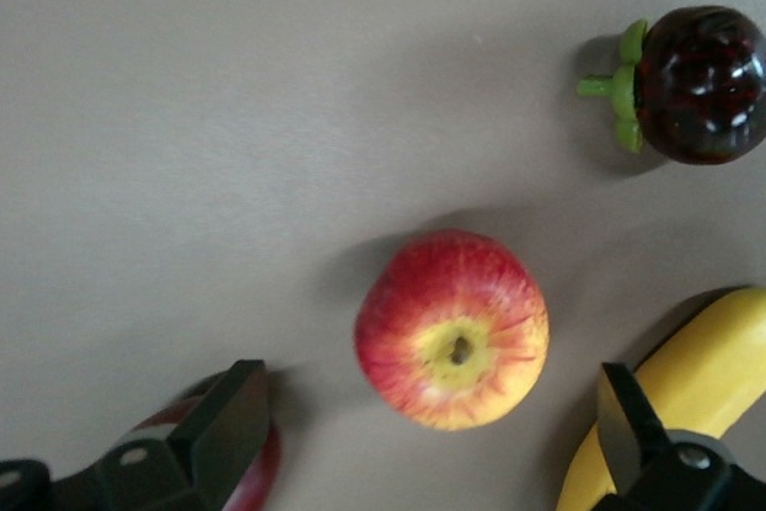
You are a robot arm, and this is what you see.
Operator: From the camera's angle, does the banana head right if it's pushed away from the apple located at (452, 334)?
Robot: yes
Operator: A tool is carried from the banana straight over to the apple. Does it head right or left in the picture?
Robot: left
